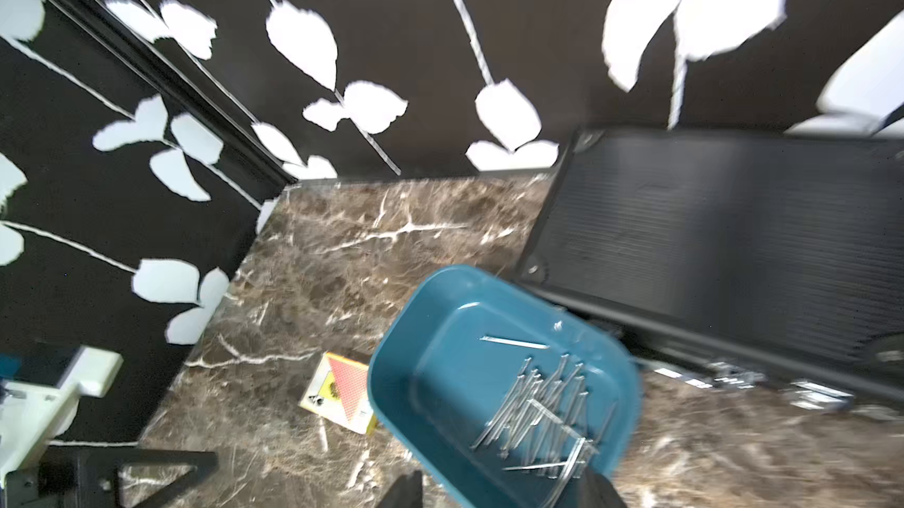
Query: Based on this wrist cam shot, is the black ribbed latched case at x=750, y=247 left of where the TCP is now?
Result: No
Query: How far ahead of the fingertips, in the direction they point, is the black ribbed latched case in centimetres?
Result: Approximately 20.4 centimetres
